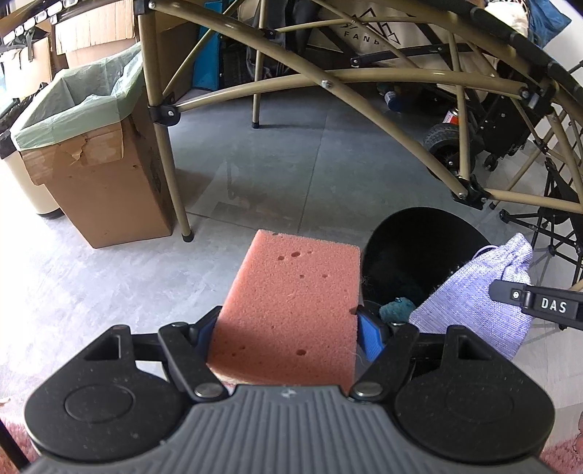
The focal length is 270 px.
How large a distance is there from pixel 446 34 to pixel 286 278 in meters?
0.722

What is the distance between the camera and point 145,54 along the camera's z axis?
0.215m

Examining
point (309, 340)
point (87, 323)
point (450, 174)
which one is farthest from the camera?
point (87, 323)

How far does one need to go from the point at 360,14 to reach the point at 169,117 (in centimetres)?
50.7

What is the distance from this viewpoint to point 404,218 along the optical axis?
303mm

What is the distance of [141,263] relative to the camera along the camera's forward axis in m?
0.508

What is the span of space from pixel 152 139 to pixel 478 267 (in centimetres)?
51.4

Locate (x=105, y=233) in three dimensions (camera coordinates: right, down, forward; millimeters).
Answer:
(-388, -20, 477)

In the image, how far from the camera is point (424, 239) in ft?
1.122

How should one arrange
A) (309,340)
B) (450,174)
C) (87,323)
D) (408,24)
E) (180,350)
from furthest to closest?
(408,24)
(87,323)
(450,174)
(309,340)
(180,350)

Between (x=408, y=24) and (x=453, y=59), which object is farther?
(x=408, y=24)

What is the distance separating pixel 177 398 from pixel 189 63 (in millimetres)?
411

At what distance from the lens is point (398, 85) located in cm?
97.6

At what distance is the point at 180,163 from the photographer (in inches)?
26.12

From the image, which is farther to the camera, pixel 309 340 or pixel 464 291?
pixel 464 291

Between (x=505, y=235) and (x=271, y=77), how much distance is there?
0.863m

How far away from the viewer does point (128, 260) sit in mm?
506

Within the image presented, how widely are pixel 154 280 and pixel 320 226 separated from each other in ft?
1.224

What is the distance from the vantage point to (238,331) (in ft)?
0.384

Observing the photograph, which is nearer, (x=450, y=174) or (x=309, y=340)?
(x=309, y=340)

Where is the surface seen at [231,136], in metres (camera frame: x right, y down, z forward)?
(-0.169, -0.311, 0.737)

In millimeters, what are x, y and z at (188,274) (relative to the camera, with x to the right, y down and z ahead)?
(-199, 61, 510)

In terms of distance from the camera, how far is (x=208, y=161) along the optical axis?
2.218 ft
